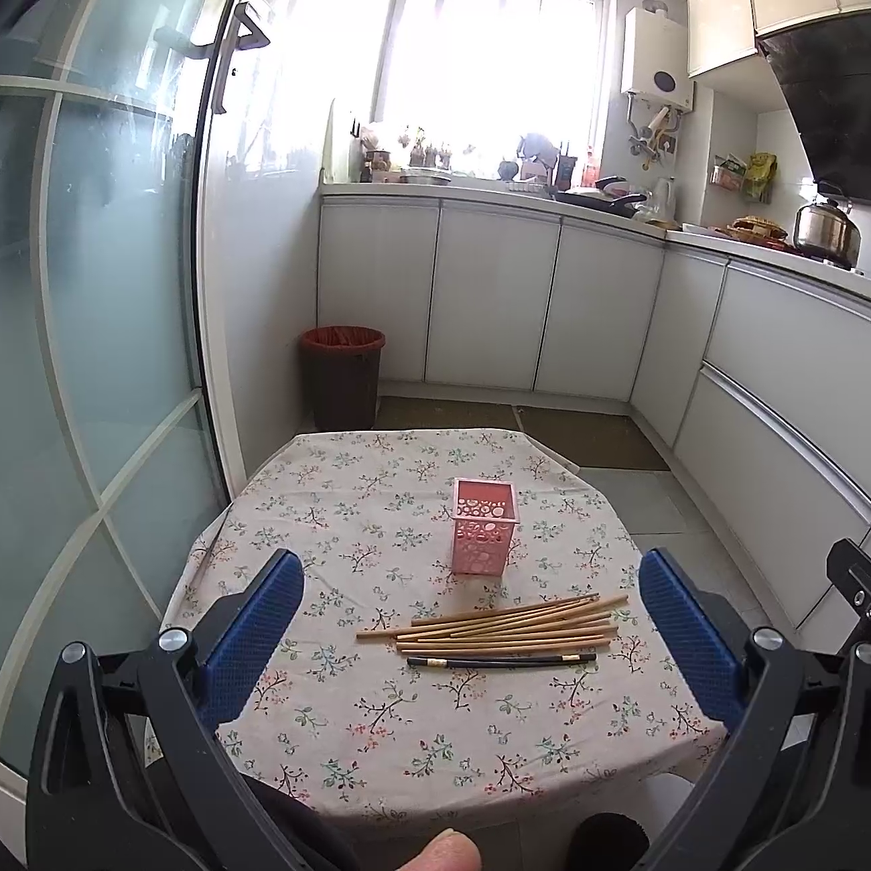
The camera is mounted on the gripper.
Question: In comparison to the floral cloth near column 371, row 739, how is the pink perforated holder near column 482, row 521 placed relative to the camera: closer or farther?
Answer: farther

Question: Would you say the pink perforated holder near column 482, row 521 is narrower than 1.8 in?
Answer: no

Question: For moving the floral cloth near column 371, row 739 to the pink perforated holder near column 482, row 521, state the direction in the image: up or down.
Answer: up

